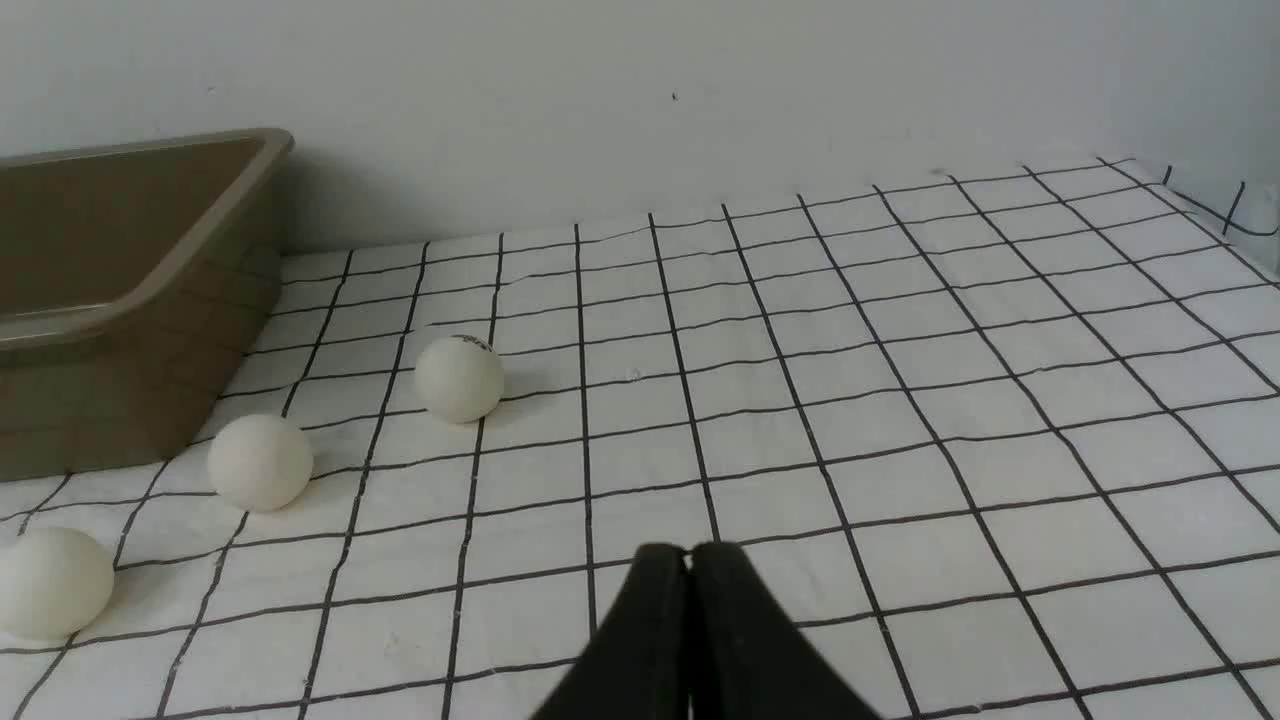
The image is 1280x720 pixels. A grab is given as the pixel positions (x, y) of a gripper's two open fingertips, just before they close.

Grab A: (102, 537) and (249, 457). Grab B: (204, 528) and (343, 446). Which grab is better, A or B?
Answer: B

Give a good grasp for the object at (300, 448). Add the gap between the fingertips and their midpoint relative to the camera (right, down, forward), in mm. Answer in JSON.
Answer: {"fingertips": [[227, 523], [316, 442]], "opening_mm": 54, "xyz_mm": [-163, 44, 386]}

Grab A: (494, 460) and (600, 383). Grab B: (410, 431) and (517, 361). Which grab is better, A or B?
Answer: B

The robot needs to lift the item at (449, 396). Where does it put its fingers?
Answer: [[407, 414], [522, 381]]

